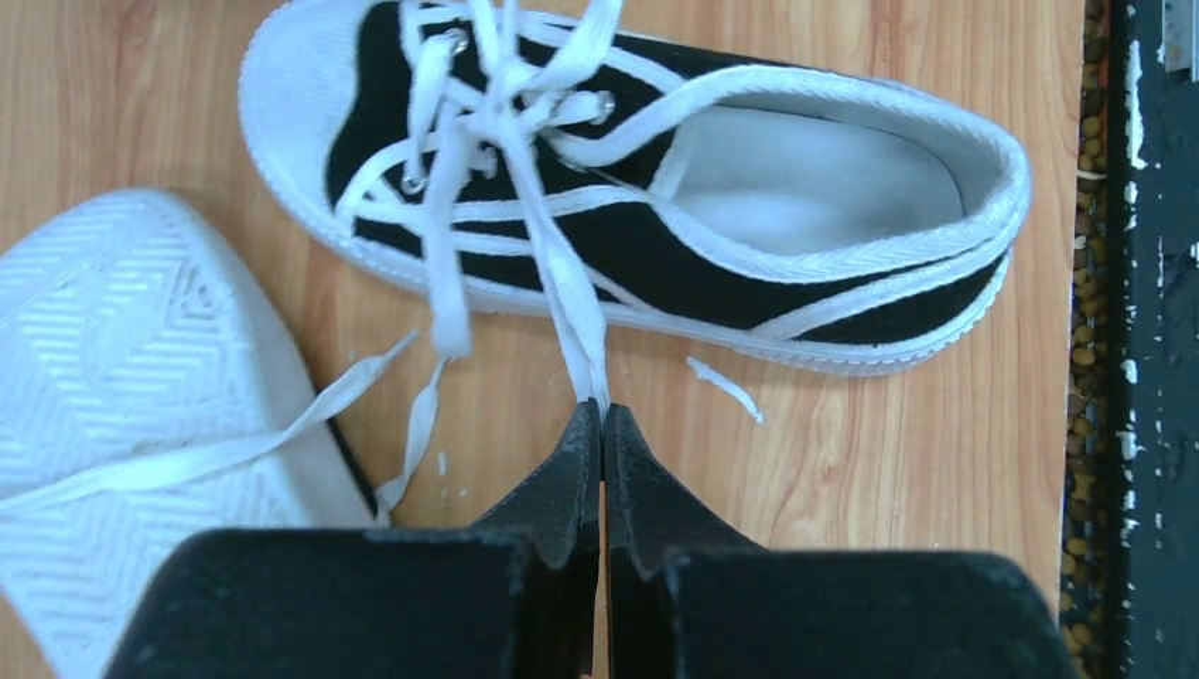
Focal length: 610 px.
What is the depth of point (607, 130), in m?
0.150
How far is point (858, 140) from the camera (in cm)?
16.6
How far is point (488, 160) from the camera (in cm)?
16.8
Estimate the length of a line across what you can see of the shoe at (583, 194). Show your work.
True span ≈ 23.3 cm
Edges: (239, 92), (982, 313)
Span in pixels = √((982 − 239)² + (313 − 92)²) = 775 px
